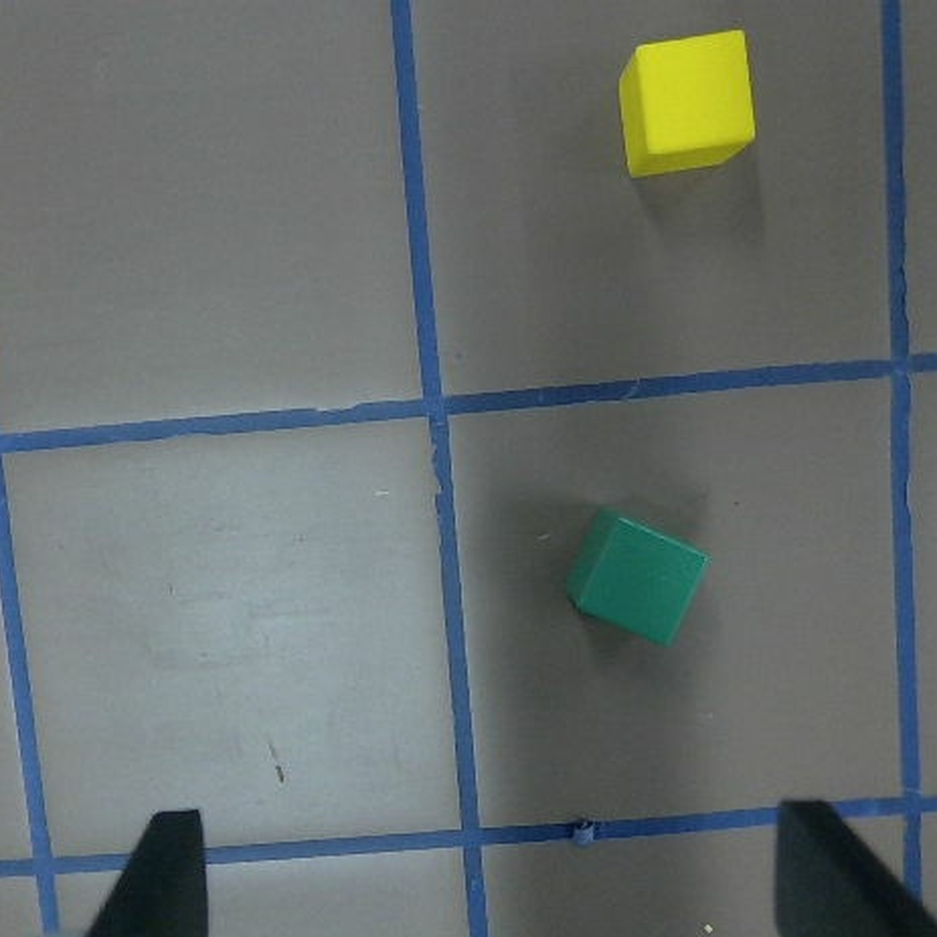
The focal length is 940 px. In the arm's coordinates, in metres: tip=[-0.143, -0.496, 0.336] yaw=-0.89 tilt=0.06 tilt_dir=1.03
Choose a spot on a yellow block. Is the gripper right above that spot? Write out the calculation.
Yellow block: pixel (685, 90)
Spot straight below the gripper: (451, 558)
Error right in the picture ≈ 0.110 m
Error up in the picture ≈ 0.220 m
Picture right, in the arm's axes = (cos(yaw), sin(yaw)) = (cos(-0.89), sin(-0.89)) = (0.629, -0.777)
Picture up, in the arm's axes = (-sin(yaw), cos(yaw)) = (0.777, 0.629)
Move = error right × picture right + error up × picture up = 0.110 × (0.629, -0.777) + 0.220 × (0.777, 0.629) = (0.240, 0.053) m
Target = tip + move = (-0.143, -0.496) + (0.240, 0.053) = (0.097, -0.443) m
Length of the move = √(0.240² + 0.053²) = 0.246 m
Lined up (within 0.02 m)? 0.246 ≥ 0.02, so no
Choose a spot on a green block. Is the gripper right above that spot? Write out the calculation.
Green block: pixel (636, 577)
Spot straight below the gripper: (451, 558)
Error right in the picture ≈ 0.088 m
Error up in the picture ≈ -0.004 m
Picture right, in the arm's axes = (cos(yaw), sin(yaw)) = (cos(-0.89), sin(-0.89)) = (0.629, -0.777)
Picture up, in the arm's axes = (-sin(yaw), cos(yaw)) = (0.777, 0.629)
Move = error right × picture right + error up × picture up = 0.088 × (0.629, -0.777) + (-0.004) × (0.777, 0.629) = (0.052, -0.071) m
Target = tip + move = (-0.143, -0.496) + (0.052, -0.071) = (-0.091, -0.567) m
Length of the move = √(0.052² + (-0.071)²) = 0.088 m
Lined up (within 0.02 m)? 0.088 ≥ 0.02, so no
